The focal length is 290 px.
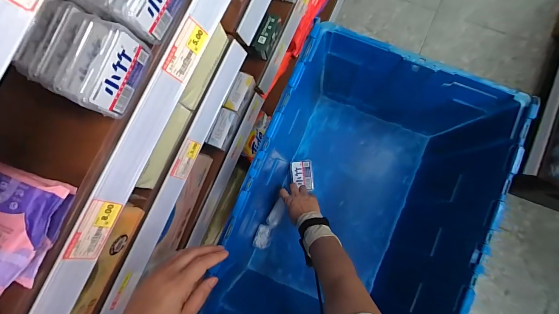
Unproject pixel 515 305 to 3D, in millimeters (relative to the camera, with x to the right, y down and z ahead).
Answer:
(863, 545, 1071)

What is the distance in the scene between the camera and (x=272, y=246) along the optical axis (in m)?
0.784

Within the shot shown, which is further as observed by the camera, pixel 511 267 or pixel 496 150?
pixel 511 267

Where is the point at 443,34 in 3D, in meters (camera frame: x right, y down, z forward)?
(0.779, -0.582, 1.389)

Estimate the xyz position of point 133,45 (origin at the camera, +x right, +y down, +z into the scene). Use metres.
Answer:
(-0.150, -0.115, 0.302)

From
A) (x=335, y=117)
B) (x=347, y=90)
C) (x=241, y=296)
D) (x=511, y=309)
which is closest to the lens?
(x=241, y=296)

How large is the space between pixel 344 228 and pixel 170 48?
1.989 ft

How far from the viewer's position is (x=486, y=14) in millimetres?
1369

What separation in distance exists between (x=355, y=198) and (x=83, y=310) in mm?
611

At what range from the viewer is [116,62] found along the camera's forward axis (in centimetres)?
28.8

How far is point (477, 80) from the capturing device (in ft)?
1.723

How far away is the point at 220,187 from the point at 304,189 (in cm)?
23.5

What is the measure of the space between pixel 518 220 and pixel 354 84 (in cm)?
94.7

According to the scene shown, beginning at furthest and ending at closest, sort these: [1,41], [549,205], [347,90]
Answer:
[549,205] > [347,90] > [1,41]

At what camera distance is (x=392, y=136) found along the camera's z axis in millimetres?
798

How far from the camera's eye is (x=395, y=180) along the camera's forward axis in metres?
0.777

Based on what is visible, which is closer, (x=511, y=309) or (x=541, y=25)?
(x=511, y=309)

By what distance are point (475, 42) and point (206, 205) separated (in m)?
1.434

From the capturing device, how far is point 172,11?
12.88 inches

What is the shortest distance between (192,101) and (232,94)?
0.260 m

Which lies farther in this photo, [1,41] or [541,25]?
[541,25]

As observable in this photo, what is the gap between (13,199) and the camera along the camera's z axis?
0.282m

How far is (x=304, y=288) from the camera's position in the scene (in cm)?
76.7
